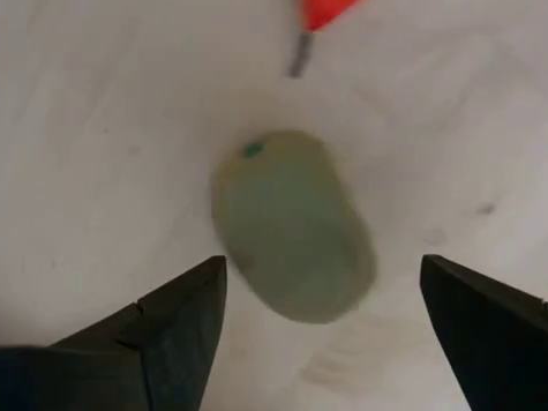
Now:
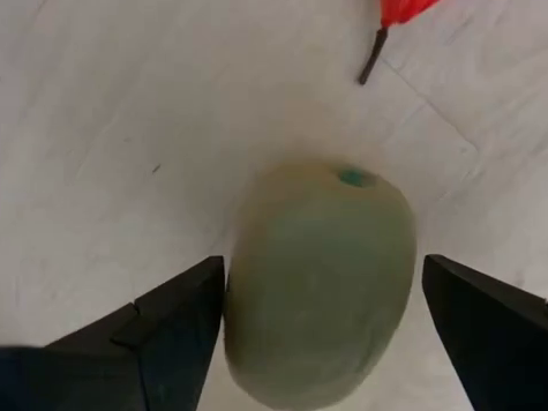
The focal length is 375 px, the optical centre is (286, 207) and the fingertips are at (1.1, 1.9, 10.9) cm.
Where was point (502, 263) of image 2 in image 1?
[422, 219]
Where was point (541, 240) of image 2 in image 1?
[452, 200]
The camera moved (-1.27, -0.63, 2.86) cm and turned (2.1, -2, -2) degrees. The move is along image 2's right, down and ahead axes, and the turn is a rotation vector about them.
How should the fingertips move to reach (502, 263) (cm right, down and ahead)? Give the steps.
In image 1: (422, 219)
Lens distortion: small
With the camera's turn undone = (422, 219) rotated by (-2.1, 2, 2) degrees = (437, 238)
Disparity in x = 437 − 502 = -65 px
Pixels from centre = 437 − 286 = 151 px
Depth = (focal length × move right − pixels from centre × move ahead) / disparity = (375 × (-1.27) − 151 × 2.86) / (-65) = (-476.25 − 431.86) / (-65) = -908.11 / (-65) = 14.0 cm
Right of the camera = (x − centre x) × depth / focal length = (502 − 286) × 14.0 / 375 = 8.1 cm
Down from the camera = (y − centre y) × depth / focal length = (263 − 207) × 14.0 / 375 = 2.1 cm
Offset = (right, down, depth) − fingertips = (8.1, 2.1, 14.0) − (1.1, 1.9, 10.9) = (7.0, 0.2, 3.1) cm
Would the fingertips close on that exact spot? no
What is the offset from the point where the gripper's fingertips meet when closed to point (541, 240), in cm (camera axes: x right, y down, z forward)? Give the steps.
In image 1: (452, 200)
Lens distortion: small
With the camera's turn undone = (452, 200) rotated by (-2.1, 2, 2) degrees = (468, 220)
Disparity in x = 468 − 541 = -73 px
Pixels from centre = 468 − 286 = 182 px
Depth = (focal length × move right − pixels from centre × move ahead) / disparity = (375 × (-1.27) − 182 × 2.86) / (-73) = (-476.25 − 520.52) / (-73) = -996.77 / (-73) = 13.7 cm
Right of the camera = (x − centre x) × depth / focal length = (541 − 286) × 13.7 / 375 = 9.3 cm
Down from the camera = (y − centre y) × depth / focal length = (240 − 207) × 13.7 / 375 = 1.2 cm
Offset = (right, down, depth) − fingertips = (9.3, 1.2, 13.7) − (1.1, 1.9, 10.9) = (8.2, -0.7, 2.8) cm
Would the fingertips close on that exact spot? no
